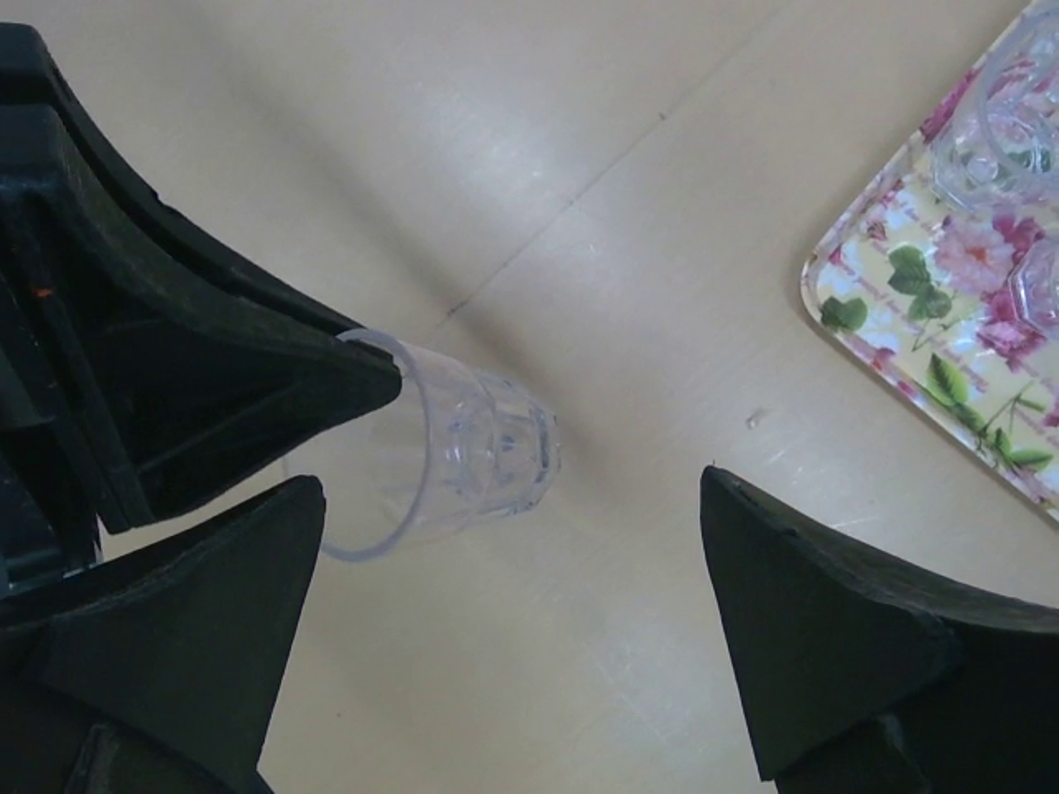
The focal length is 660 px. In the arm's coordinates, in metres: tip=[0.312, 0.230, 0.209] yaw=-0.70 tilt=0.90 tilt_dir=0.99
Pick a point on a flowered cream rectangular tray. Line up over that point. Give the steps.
Flowered cream rectangular tray: at (905, 277)
Going straight down, the gripper lands at: (582, 446)
Error right in the image ≈ 0.150 m
Error up in the image ≈ 0.077 m
Image right, in the arm's axes = (cos(yaw), sin(yaw)) = (cos(-0.70), sin(-0.70)) = (0.765, -0.644)
Image up, in the arm's axes = (-sin(yaw), cos(yaw)) = (0.644, 0.765)
Move = error right × image right + error up × image up = 0.150 × (0.765, -0.644) + 0.077 × (0.644, 0.765) = (0.164, -0.038) m
Goal = tip + move = (0.312, 0.230) + (0.164, -0.038) = (0.476, 0.192) m
Length of the move = √(0.164² + (-0.038)²) = 0.168 m
Lined up to begin with (within 0.02 m)? 0.168 ≥ 0.02, so no
